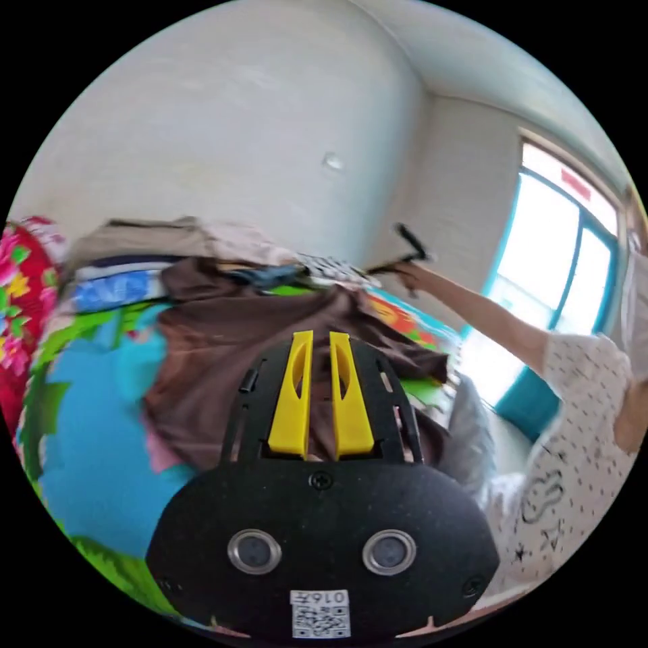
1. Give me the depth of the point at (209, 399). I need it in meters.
0.3 meters.
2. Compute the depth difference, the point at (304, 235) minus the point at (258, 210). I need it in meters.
0.4 meters.
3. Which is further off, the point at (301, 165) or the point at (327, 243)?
The point at (327, 243).
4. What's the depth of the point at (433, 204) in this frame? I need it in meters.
1.8 meters.
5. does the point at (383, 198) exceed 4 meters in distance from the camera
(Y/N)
N.
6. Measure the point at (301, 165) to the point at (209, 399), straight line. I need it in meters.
1.4 meters.
